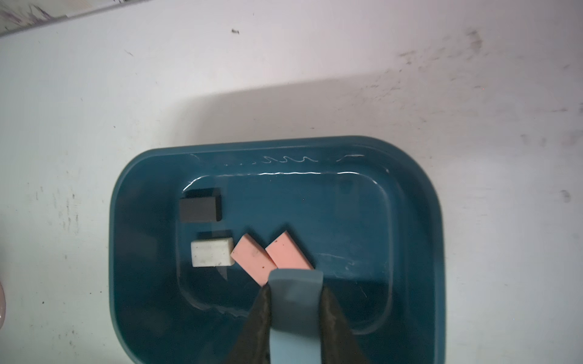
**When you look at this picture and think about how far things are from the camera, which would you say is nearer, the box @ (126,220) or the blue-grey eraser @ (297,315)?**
The blue-grey eraser sits closer.

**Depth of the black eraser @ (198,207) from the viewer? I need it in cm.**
Approximately 21.1 centimeters.

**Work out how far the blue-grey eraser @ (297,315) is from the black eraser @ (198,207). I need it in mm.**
Somewhere around 162 millimeters.

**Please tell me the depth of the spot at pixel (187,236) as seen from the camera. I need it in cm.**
Looks like 22.1 centimeters.

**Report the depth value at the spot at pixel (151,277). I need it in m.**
I'd say 0.194 meters.

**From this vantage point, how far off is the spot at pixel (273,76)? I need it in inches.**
I'd estimate 8.1 inches.

